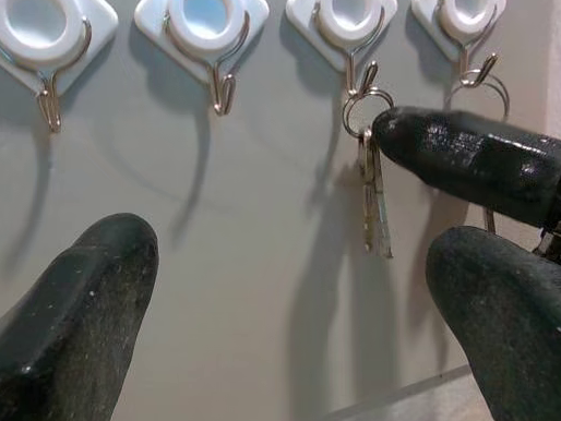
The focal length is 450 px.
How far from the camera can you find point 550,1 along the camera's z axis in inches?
8.84

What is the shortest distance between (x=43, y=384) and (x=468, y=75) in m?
0.215

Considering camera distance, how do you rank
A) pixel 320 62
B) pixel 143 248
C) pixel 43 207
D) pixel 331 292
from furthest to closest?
pixel 331 292 > pixel 320 62 > pixel 43 207 > pixel 143 248

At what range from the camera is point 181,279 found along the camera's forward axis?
183 mm

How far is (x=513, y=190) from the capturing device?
143 mm

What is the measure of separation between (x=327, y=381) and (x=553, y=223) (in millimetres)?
131

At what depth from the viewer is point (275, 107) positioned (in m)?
0.181

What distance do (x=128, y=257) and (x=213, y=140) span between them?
101mm

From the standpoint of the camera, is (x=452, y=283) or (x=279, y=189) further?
(x=279, y=189)

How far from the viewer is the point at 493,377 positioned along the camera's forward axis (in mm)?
81

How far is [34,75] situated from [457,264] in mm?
140

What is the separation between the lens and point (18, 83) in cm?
14.4

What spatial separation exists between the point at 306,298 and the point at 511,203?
9.7cm

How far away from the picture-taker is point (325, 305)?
0.212 meters

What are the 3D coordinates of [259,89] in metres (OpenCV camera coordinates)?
(-0.009, -0.048, 0.177)

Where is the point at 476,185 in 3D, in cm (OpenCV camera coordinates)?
(6.5, -0.8, 15.0)

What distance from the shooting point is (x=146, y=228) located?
0.307 feet

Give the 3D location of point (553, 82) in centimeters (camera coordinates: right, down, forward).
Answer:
(14.4, -6.8, 23.8)

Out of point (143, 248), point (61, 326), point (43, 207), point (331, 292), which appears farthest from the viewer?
point (331, 292)

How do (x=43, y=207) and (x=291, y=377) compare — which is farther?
(x=291, y=377)

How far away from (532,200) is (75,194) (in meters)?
0.155

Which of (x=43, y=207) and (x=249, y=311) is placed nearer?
(x=43, y=207)

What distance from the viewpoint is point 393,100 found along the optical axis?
20.1 centimetres
